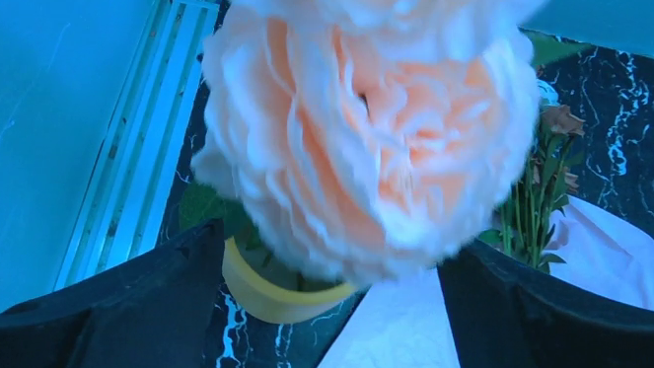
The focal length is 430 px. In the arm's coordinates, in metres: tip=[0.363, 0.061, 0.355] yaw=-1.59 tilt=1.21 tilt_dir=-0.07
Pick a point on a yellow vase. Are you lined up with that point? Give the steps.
Yellow vase: pixel (291, 304)
Spot straight below the gripper: (327, 230)
Gap right in the picture ≈ -0.008 m
Gap up in the picture ≈ -0.022 m
Picture right, in the arm's axes = (cos(yaw), sin(yaw)) = (cos(-1.59), sin(-1.59)) = (-0.019, -1.000)
Picture up, in the arm's axes = (-sin(yaw), cos(yaw)) = (1.000, -0.019)
Move = gap right × picture right + gap up × picture up = -0.008 × (-0.019, -1.000) + (-0.022) × (1.000, -0.019) = (-0.022, 0.008) m
Target = tip + move = (0.363, 0.061) + (-0.022, 0.008) = (0.341, 0.069) m
Length of the move = √((-0.022)² + 0.008²) = 0.023 m
Lined up (within 0.02 m)? 0.023 ≥ 0.02, so no
